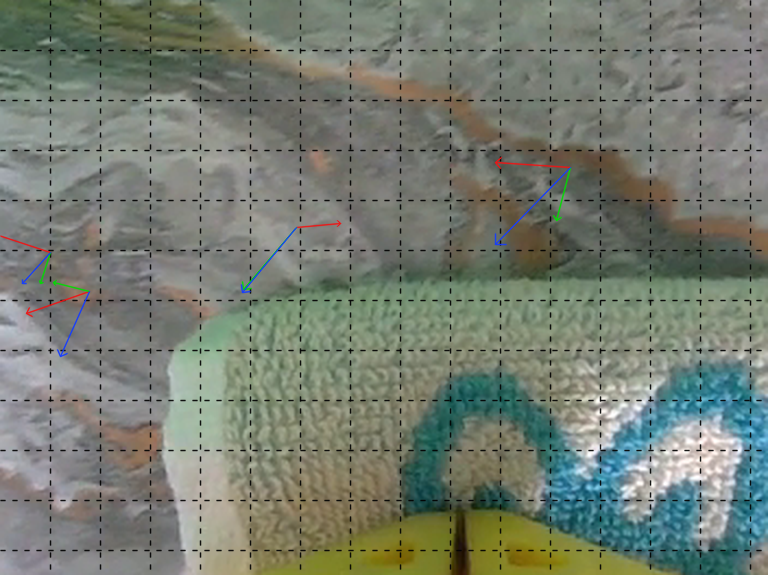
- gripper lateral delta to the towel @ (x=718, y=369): right: 2.6 centimeters
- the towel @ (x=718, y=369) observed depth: 8.6 centimeters
